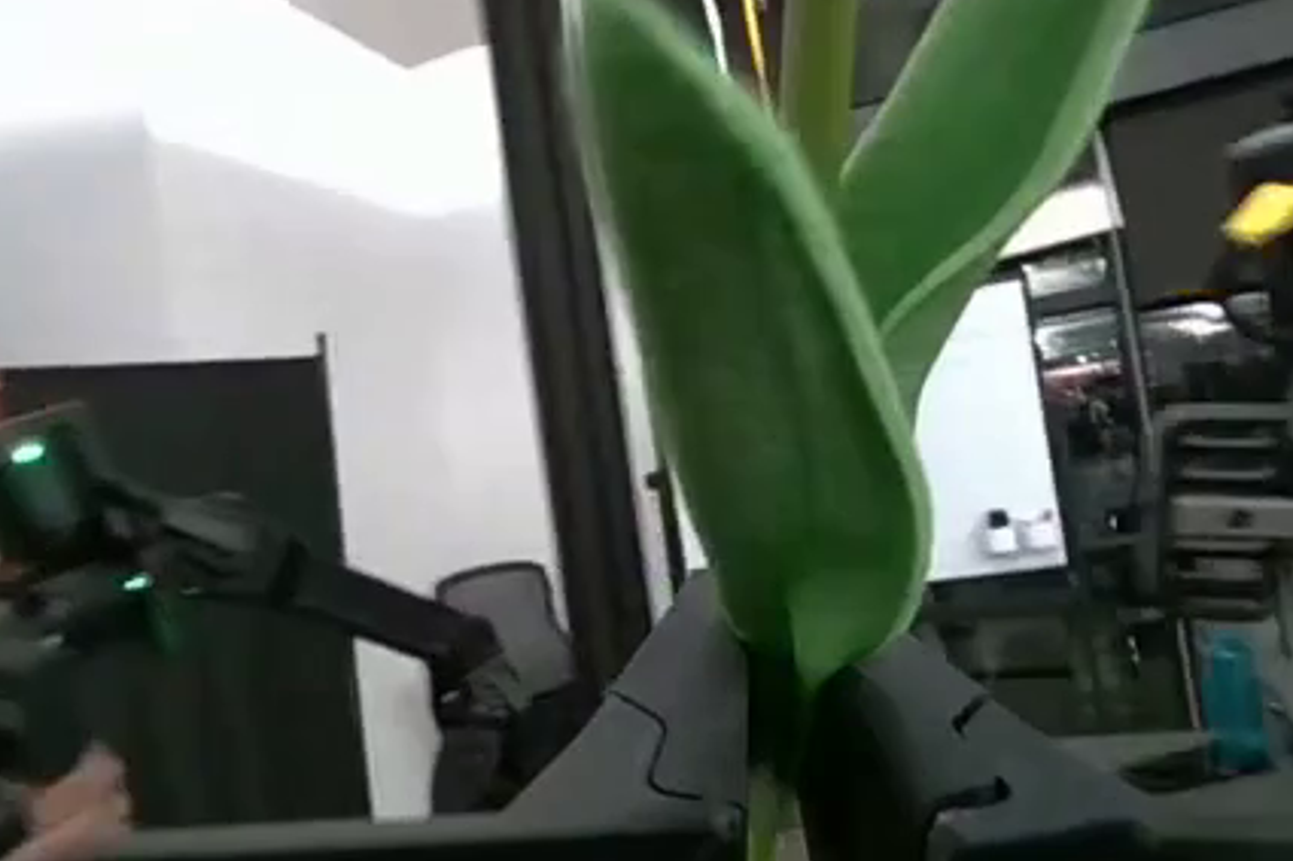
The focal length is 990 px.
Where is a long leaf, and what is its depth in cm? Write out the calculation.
Pixel: (978, 132)
Endpoints: (906, 70), (1073, 163)
Span in pixels = √((1073 − 906)² + (163 − 70)²) = 191 px
Actual span ≈ 1.6 cm
Distance from the camera = focal length × actual span / span in pixels = 990 × 1.6 / 191 = 8.3 cm
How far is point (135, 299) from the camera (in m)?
2.754
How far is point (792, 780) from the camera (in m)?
0.091
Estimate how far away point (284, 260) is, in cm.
307.8
